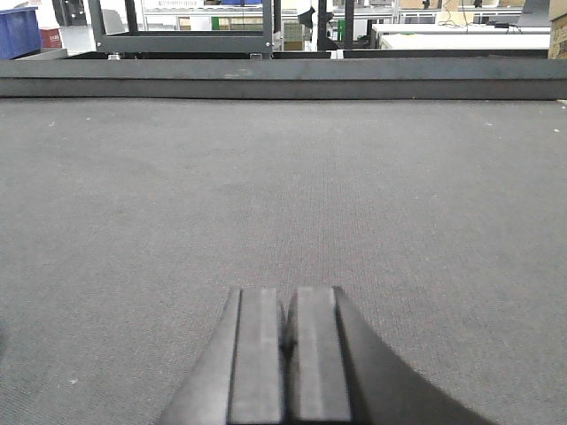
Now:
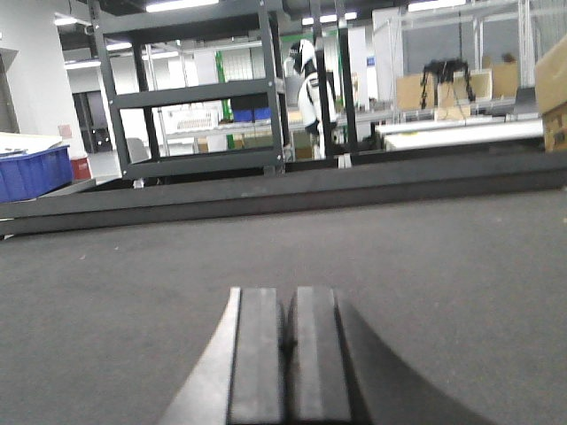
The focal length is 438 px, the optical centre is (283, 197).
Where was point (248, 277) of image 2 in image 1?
[228, 158]
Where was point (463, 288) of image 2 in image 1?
[447, 184]
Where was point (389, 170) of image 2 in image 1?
[385, 64]
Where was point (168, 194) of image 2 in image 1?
[145, 67]
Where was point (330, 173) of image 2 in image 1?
[321, 61]
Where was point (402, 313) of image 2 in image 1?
[383, 203]
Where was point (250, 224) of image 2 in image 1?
[232, 108]
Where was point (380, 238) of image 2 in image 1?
[367, 132]
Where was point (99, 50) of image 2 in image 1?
out of view
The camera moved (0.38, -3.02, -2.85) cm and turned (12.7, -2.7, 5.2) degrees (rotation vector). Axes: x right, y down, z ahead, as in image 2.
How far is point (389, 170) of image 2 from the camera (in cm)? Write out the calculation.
Match in image 1: (385, 64)
Lens distortion: small
Without the rotation = (385, 64) rotated by (-12.7, 2.7, -5.2) degrees = (394, 155)
Parallax in y = 155 - 170 = -15 px
Pixels from centre = 155 - 197 = -42 px
Depth = (focal length × move down - pixels from centre × move ahead) / parallax = (438 × (-3.02) - (-42) × (-2.85)) / (-15) = (-1322.76 - 119.7) / (-15) = -1442.46 / (-15) = 96.2 cm
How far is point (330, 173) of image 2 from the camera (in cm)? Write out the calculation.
Match in image 1: (321, 61)
Lens distortion: small
Without the rotation = (321, 61) rotated by (-12.7, 2.7, -5.2) degrees = (332, 158)
Parallax in y = 158 - 173 = -15 px
Pixels from centre = 158 - 197 = -39 px
Depth = (focal length × move down - pixels from centre × move ahead) / parallax = (438 × (-3.02) - (-39) × (-2.85)) / (-15) = (-1322.76 - 111.15) / (-15) = -1433.91 / (-15) = 95.6 cm
